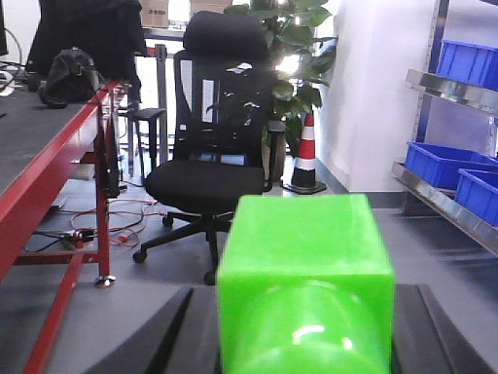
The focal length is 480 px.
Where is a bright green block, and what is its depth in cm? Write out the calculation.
Position in the image: (305, 250)
Endpoints: (219, 317), (392, 314)
Span in pixels = sqrt((392 - 219)^2 + (317 - 314)^2) = 173 px
Actual span ≈ 3.2 cm
Distance from the camera = focal length * actual span / span in pixels = 480 * 3.2 / 173 = 8.9 cm
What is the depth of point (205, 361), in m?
0.10
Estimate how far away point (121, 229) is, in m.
2.44
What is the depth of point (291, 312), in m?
0.08
